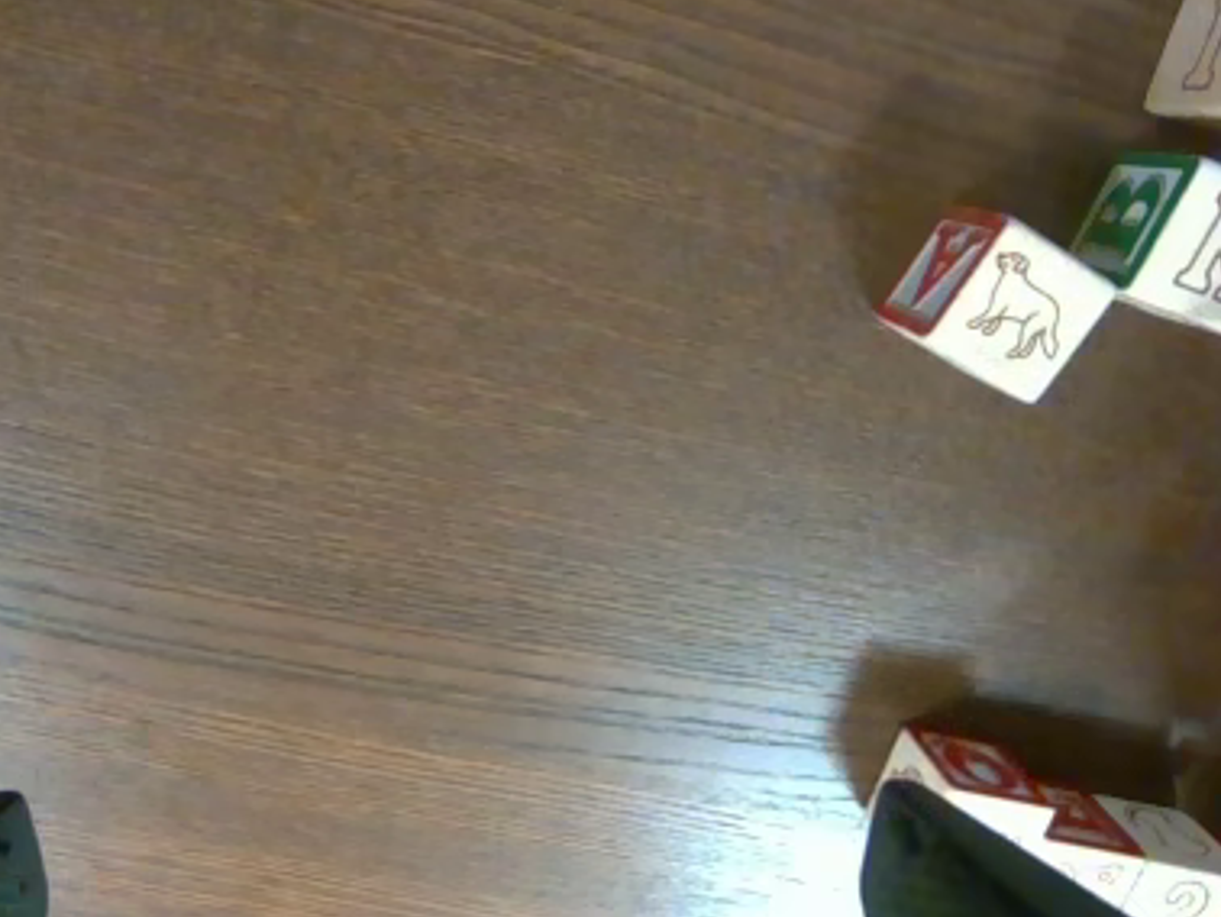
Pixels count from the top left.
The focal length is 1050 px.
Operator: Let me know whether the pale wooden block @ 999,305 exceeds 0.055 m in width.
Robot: No
